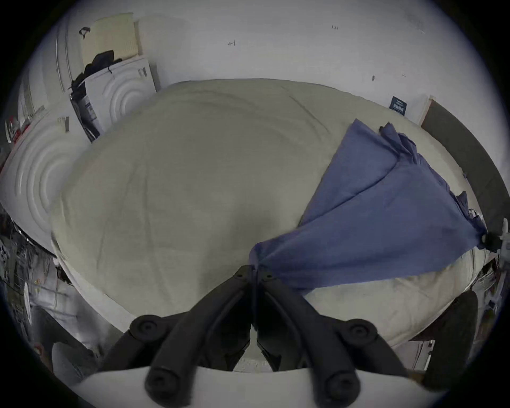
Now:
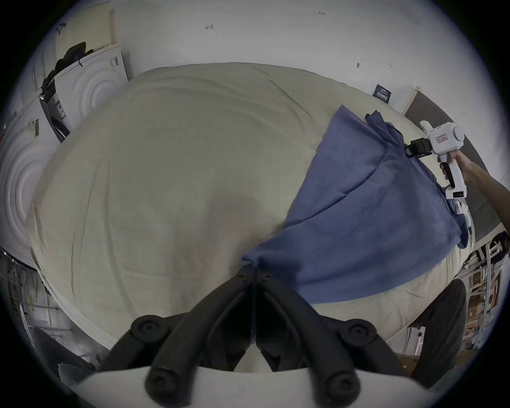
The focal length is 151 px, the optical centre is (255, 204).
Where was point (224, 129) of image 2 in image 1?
[250, 141]
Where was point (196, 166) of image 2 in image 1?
[227, 170]
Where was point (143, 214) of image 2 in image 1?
[179, 205]
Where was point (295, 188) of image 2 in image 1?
[310, 190]
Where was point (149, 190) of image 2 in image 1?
[185, 186]
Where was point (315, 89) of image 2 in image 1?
[332, 104]
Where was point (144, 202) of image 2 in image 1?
[181, 196]
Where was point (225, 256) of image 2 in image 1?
[249, 241]
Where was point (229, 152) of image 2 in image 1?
[255, 159]
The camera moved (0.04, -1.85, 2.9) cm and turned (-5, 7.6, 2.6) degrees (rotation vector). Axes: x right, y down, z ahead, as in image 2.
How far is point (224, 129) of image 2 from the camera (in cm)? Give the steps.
Match in image 1: (250, 141)
Lens distortion: too large to triangulate
Depth ≈ 20.0 cm
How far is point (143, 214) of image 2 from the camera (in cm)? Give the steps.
Match in image 1: (179, 205)
Lens distortion: too large to triangulate
Depth ≈ 12.9 cm
